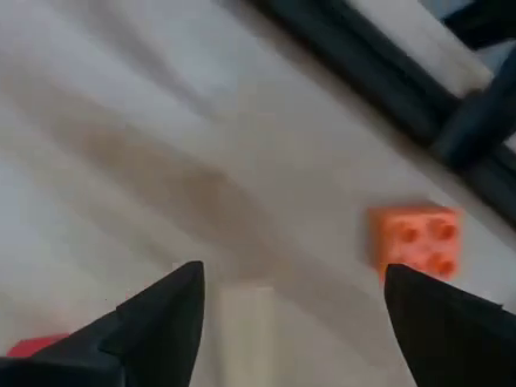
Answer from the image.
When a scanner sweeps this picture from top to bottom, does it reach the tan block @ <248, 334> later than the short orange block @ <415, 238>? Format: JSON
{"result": "yes"}
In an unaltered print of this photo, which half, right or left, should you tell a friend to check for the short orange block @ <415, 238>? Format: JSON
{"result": "right"}
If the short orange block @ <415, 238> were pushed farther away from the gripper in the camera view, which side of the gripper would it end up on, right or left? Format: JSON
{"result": "right"}
